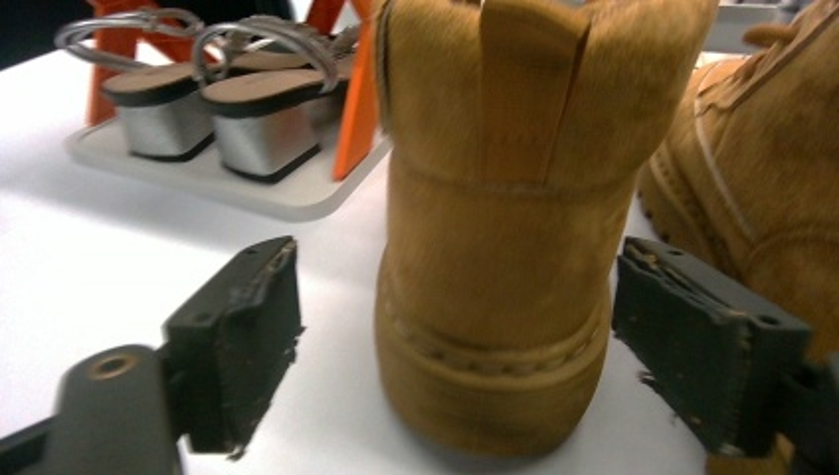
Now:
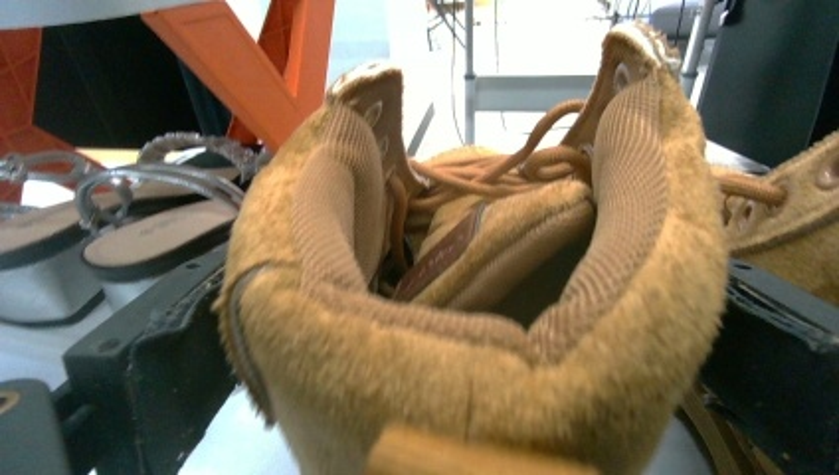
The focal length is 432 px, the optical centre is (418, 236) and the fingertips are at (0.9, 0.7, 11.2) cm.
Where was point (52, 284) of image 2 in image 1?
[171, 124]
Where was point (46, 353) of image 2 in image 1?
[168, 179]
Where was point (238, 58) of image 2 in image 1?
out of view
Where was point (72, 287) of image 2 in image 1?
[186, 131]
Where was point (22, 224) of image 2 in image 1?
[147, 73]
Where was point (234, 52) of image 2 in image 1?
out of view
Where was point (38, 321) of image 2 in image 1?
[160, 156]
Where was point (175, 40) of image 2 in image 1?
out of view
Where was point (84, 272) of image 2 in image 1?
[196, 117]
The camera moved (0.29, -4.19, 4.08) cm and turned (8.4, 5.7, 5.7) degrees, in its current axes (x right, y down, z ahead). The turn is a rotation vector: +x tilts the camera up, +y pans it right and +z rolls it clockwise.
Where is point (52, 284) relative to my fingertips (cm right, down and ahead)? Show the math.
In image 1: (171, 124)
Lens distortion: small
Without the rotation = (171, 124) rotated by (-8.4, -5.7, -5.7) degrees = (110, 212)
Shift in y = 212 - 284 = -72 px
Pixels from centre = 212 - 236 = -24 px
Depth = (focal length * move down - pixels from centre * move ahead) / shift = (432 * (-4.19) - (-24) * 4.08) / (-72) = (-1810.08 - (-97.92)) / (-72) = -1712.16 / (-72) = 23.8 cm
Right of the camera ~ -20.4 cm
Down from the camera ~ 2.6 cm
From the fingertips = (right, down, depth) - fingertips = (-20.4, 2.6, 23.8) - (0.9, 0.7, 11.2) = (-21.3, 1.9, 12.6) cm
If I closed now, would that point be between the fingertips? no
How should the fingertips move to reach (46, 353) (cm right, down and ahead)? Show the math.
In image 1: (168, 179)
Lens distortion: small
Without the rotation = (168, 179) rotated by (-8.4, -5.7, -5.7) degrees = (107, 270)
Shift in y = 270 - 353 = -83 px
Pixels from centre = 270 - 236 = 34 px
Depth = (focal length * move down - pixels from centre * move ahead) / shift = (432 * (-4.19) - 34 * 4.08) / (-83) = (-1810.08 - 138.72) / (-83) = -1948.8 / (-83) = 23.5 cm
Right of the camera ~ -20.5 cm
Down from the camera ~ 6.4 cm
From the fingertips = (right, down, depth) - fingertips = (-20.5, 6.4, 23.5) - (0.9, 0.7, 11.2) = (-21.4, 5.7, 12.3) cm
If I closed now, would that point be between the fingertips? no
